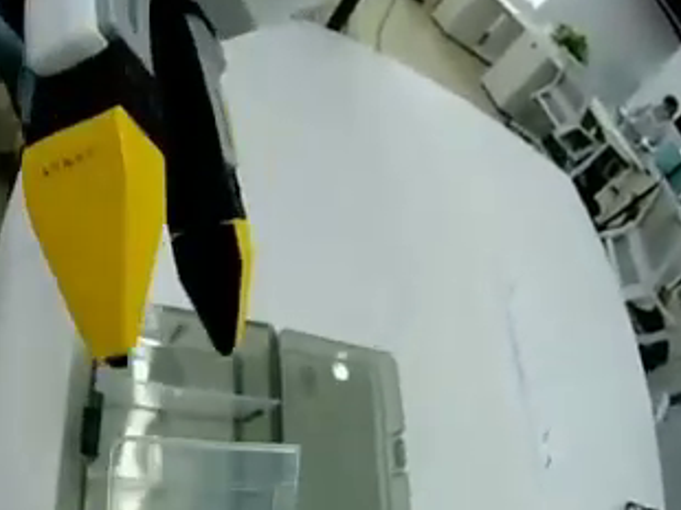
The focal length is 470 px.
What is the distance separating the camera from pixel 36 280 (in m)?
0.264

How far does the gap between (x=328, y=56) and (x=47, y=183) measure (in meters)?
0.692

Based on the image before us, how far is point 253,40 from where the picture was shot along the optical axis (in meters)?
0.599

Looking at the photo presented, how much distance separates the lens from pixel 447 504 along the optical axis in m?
0.369

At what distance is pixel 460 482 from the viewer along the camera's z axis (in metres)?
0.390

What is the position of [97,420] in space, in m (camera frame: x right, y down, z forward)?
(-0.123, 0.086, 0.206)

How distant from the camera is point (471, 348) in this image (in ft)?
1.624

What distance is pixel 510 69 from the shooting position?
350.0 cm

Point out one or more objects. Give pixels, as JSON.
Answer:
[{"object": "small clear flat plastic divider", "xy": [203, 484]}]

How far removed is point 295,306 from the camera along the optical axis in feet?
1.247

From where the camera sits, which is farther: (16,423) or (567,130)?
(567,130)

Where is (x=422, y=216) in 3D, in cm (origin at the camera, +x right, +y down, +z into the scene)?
(10.3, -4.8, 57.1)

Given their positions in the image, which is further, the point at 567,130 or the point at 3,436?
the point at 567,130

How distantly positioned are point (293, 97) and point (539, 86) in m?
3.502

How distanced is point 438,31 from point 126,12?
15.681 feet

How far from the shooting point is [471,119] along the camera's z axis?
898mm

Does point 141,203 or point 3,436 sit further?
point 3,436

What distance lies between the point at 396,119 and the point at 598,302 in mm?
551
